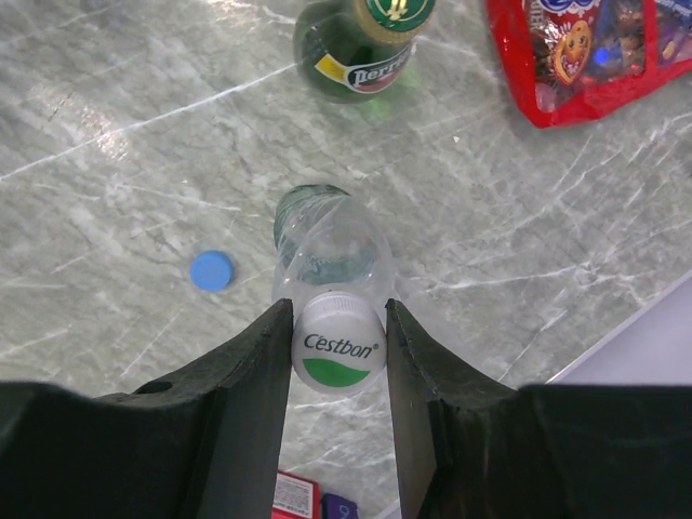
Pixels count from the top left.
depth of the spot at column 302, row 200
~27.0 centimeters

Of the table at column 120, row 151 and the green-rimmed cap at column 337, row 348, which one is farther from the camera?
the table

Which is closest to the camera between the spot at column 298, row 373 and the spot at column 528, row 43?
the spot at column 298, row 373

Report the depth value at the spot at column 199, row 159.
~32.4 centimeters

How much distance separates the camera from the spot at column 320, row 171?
~33.9 centimeters

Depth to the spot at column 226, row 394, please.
~7.2 centimeters

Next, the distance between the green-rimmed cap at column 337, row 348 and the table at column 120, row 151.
~26.8 centimeters

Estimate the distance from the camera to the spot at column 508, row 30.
~29.2 centimeters

